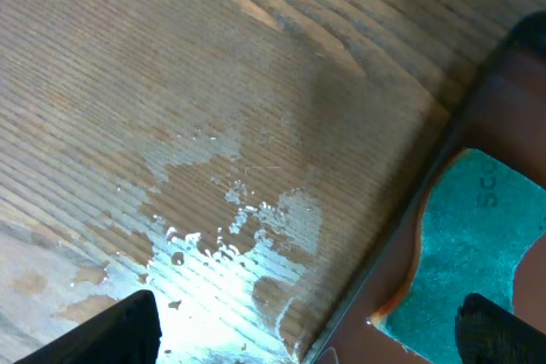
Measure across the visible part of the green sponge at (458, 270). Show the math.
Real size: about 11.3 cm
Endpoints: (409, 347), (520, 174)
Size in pixels = sqrt((520 - 409)^2 + (347 - 174)^2) = 206 px
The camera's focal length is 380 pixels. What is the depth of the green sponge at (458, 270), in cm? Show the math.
Depth = focal length * real size / size in pixels = 380 * 11.3 / 206 = 20.8 cm
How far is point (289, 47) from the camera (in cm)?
23.4
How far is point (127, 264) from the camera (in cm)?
23.8
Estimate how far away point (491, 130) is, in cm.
23.6
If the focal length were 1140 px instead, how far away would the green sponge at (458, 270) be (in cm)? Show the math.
Depth = focal length * real size / size in pixels = 1140 * 11.3 / 206 = 62.5 cm
